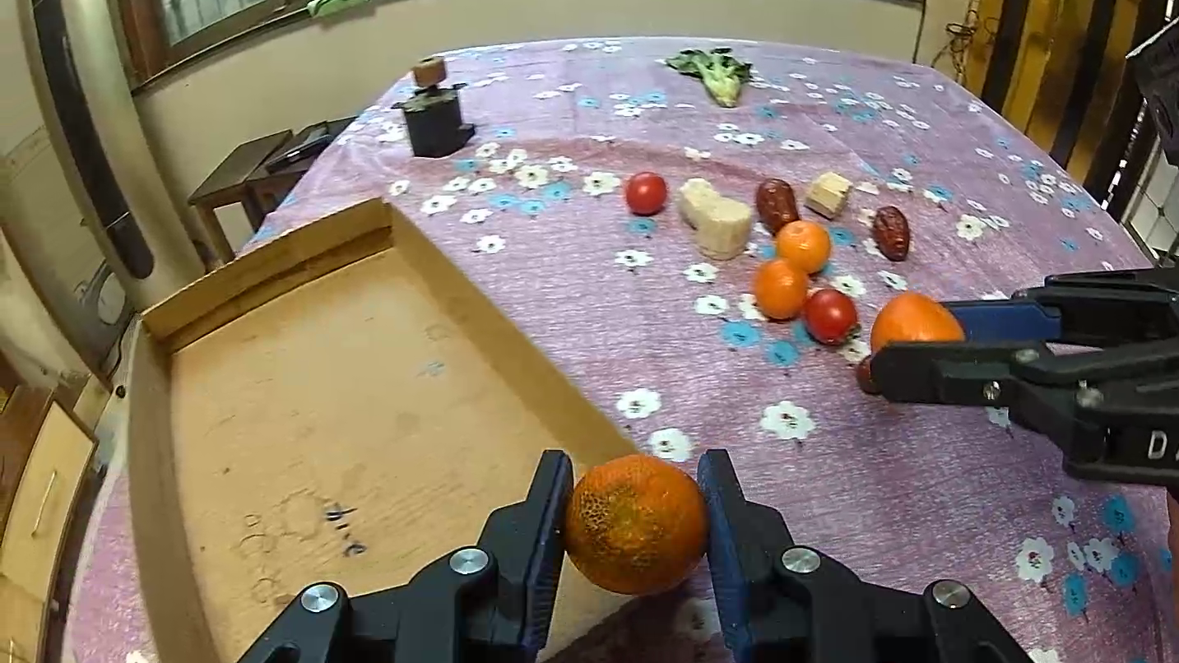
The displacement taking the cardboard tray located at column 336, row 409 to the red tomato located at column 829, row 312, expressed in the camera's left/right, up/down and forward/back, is 25 centimetres right, 5 centimetres up and 3 centimetres forward.
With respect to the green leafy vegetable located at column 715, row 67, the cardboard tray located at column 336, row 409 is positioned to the left in the frame.
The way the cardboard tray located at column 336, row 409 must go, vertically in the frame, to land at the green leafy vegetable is up.
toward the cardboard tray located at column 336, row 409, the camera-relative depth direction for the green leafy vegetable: closer
